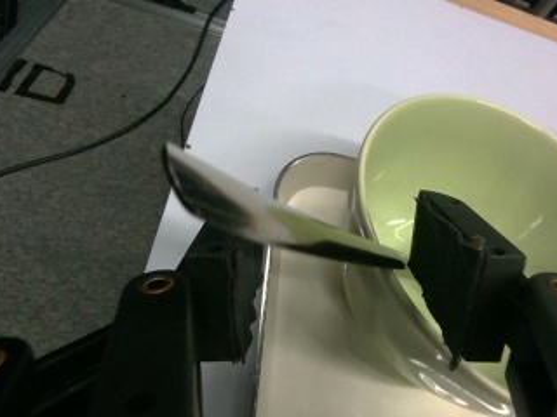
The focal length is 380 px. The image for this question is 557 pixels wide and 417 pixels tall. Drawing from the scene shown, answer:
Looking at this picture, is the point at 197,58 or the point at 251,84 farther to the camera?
the point at 197,58

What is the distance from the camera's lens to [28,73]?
930 mm

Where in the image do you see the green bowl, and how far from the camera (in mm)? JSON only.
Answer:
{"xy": [526, 191], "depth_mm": 162}

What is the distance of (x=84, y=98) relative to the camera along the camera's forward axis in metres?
0.934

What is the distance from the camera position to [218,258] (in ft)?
0.241

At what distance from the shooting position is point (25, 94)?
899 mm

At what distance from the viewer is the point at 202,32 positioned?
114.0 cm

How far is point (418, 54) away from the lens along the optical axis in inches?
11.14

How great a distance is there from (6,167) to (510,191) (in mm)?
922

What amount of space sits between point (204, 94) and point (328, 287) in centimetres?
12.2

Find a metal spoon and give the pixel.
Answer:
(274, 221)

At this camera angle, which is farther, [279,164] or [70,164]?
[70,164]

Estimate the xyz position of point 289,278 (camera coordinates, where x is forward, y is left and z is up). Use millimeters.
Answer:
(159, -5, -30)

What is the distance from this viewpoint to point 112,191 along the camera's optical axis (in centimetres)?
83.1

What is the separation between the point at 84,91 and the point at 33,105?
0.369 feet

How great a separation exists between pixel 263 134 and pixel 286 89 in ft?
0.135

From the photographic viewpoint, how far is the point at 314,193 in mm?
187

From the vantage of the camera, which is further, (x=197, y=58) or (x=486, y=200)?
(x=197, y=58)

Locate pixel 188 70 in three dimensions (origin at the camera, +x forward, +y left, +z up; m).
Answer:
(1.066, 0.248, 0.387)
